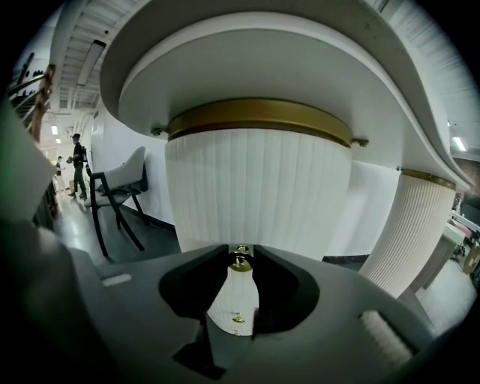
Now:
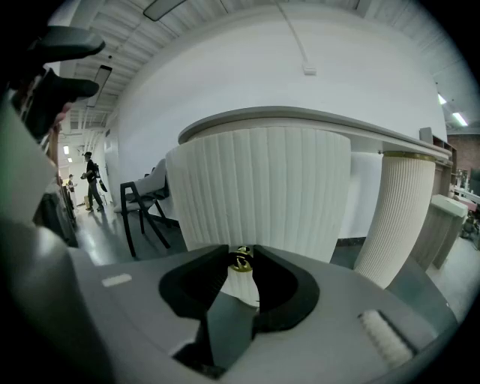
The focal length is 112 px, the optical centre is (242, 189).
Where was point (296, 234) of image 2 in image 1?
moved
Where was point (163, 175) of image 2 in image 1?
[140, 166]
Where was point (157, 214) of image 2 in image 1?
[135, 209]
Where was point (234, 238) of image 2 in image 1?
moved
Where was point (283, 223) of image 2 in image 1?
moved
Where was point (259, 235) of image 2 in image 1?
moved
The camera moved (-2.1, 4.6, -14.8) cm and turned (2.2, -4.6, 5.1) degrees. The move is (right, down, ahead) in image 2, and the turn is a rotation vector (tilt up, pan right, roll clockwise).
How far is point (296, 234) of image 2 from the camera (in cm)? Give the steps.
Match in image 1: it moved, so can't triangulate
Estimated depth ~ 9.8 cm
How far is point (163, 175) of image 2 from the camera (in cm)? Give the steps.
Match in image 1: (140, 166)
Lens distortion: too large to triangulate
Estimated depth ~ 87.9 cm
